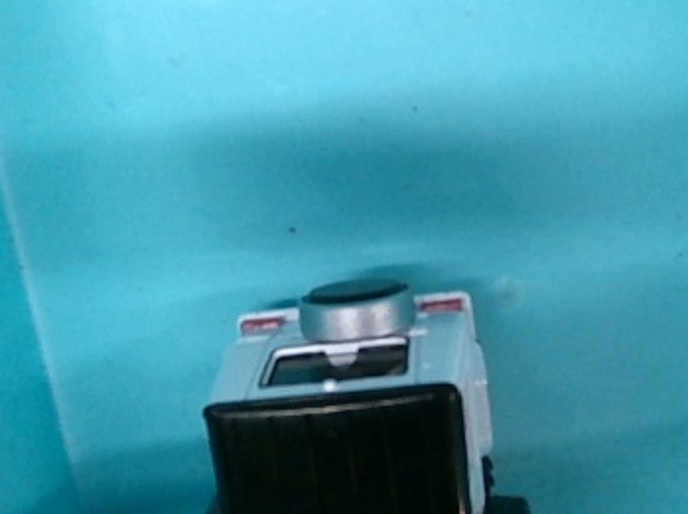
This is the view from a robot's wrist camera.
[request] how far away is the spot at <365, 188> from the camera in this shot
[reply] approx. 6.7 in
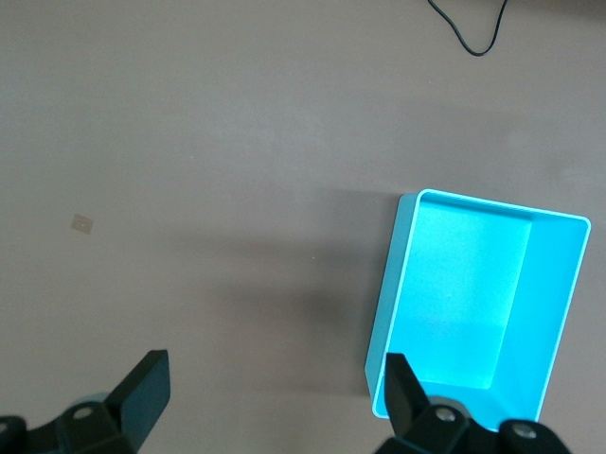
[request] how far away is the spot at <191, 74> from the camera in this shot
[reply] approx. 20.7 in
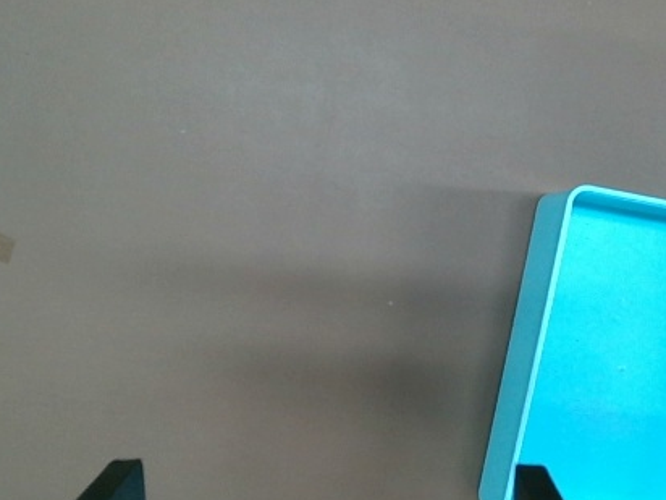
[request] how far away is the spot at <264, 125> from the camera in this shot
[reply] approx. 21.6 in
